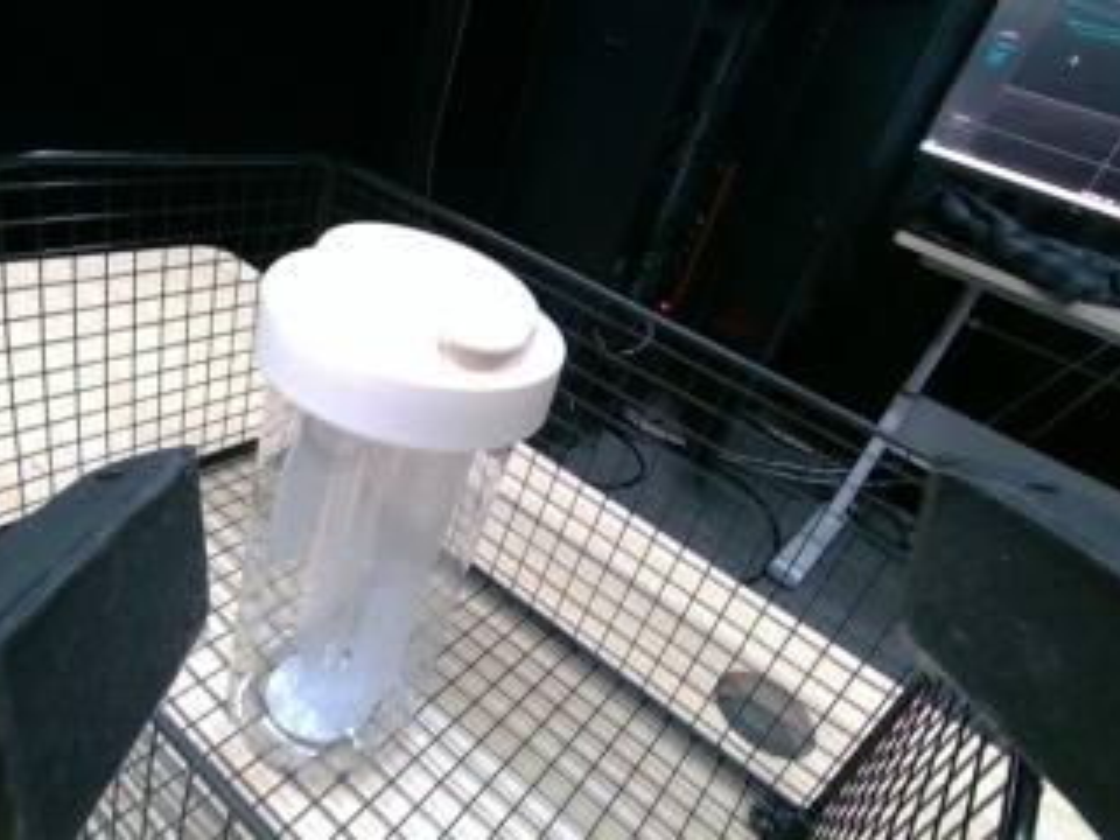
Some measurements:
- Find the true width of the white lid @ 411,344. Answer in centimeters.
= 8.0
